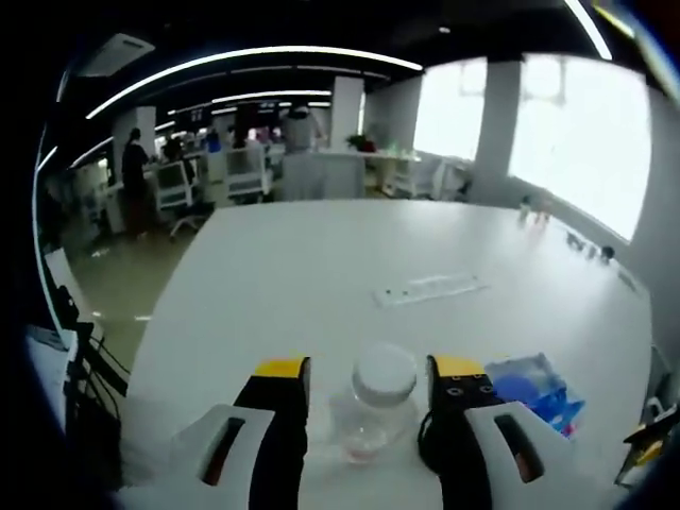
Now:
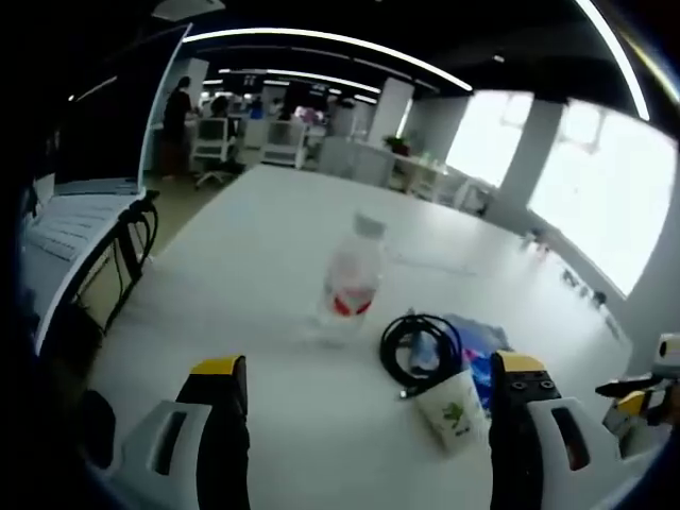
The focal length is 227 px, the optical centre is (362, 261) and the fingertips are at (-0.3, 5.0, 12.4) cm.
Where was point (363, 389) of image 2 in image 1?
[409, 496]
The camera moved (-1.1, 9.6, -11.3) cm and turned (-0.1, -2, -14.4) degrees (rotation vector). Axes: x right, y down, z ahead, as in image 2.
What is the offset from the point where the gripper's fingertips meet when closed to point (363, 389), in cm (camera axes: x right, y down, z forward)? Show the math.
Match in image 1: (409, 496)
Lens distortion: too large to triangulate
Depth ≈ 24.4 cm
Right of the camera ≈ 0.2 cm
Down from the camera ≈ 15.6 cm
Offset = (right, down, depth) - fingertips = (0.2, 15.6, 24.4) - (-0.3, 5.0, 12.4) = (0.5, 10.6, 12.0) cm
Between the fingers? no
